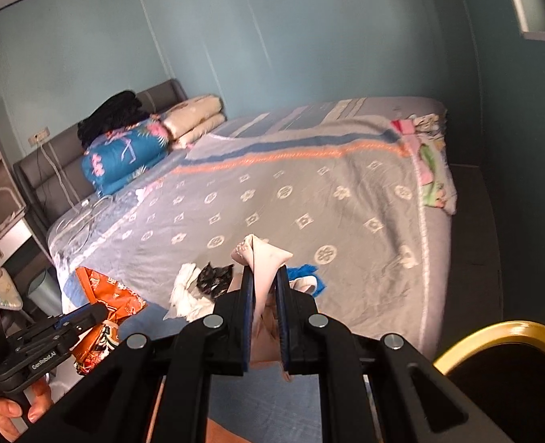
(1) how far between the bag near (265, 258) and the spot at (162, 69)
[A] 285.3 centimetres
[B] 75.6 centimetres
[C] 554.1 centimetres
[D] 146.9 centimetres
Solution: A
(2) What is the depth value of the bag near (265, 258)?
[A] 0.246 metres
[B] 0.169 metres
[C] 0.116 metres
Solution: C
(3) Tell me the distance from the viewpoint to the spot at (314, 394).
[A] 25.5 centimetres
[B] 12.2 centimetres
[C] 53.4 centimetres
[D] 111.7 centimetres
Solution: A
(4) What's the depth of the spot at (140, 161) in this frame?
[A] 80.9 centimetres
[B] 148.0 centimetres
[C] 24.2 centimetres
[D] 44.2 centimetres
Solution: B
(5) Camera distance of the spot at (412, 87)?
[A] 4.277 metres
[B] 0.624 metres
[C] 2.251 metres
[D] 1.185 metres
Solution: D
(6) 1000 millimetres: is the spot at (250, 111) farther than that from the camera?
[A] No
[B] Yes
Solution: B
